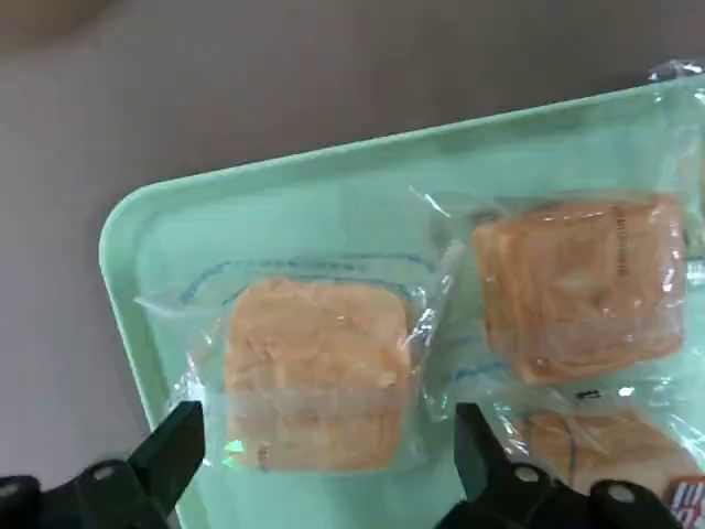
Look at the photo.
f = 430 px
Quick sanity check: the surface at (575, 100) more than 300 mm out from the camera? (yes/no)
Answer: No
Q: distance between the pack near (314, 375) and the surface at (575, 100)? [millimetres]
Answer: 171 mm
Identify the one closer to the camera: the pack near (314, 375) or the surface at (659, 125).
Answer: The pack near (314, 375)
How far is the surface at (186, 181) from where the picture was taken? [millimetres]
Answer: 194 mm
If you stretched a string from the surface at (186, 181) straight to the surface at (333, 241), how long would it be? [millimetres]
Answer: 73 mm
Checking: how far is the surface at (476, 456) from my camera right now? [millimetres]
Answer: 111 mm
